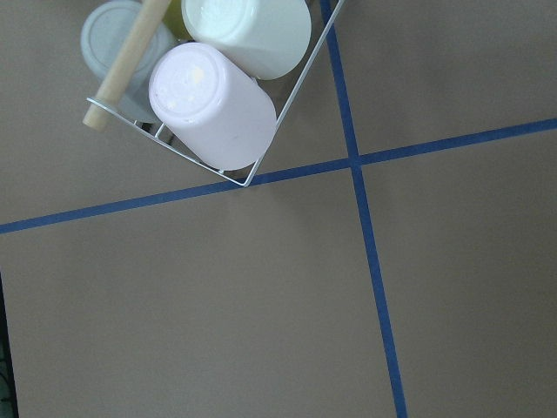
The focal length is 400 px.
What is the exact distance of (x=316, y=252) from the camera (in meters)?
0.40

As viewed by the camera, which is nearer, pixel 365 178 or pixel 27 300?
pixel 365 178

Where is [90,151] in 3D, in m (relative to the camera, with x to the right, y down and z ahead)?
(-0.201, -0.064, 0.433)

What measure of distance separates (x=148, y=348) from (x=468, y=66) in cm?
42.4

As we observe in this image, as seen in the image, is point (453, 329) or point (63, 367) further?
point (63, 367)

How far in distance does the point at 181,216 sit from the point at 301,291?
14.4 centimetres

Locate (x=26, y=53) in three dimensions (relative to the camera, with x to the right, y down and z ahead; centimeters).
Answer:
(-28.1, -17.5, 44.8)

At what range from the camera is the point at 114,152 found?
0.43m

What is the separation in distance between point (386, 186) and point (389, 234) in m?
0.05

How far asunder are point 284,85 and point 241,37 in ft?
0.50

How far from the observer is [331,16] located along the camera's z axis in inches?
15.87

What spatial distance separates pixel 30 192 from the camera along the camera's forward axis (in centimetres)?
44.0

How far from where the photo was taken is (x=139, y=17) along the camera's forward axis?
0.25 metres

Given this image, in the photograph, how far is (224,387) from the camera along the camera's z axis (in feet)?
1.33

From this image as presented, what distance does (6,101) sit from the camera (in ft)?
1.47

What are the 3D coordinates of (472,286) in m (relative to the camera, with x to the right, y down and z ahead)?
(0.181, 0.070, 0.380)

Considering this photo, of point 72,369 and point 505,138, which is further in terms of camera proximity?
point 72,369

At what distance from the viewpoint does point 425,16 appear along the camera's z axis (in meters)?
0.40

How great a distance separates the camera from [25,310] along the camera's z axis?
43.5 centimetres

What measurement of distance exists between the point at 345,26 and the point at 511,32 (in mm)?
158

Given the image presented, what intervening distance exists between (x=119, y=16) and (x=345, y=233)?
26.1cm
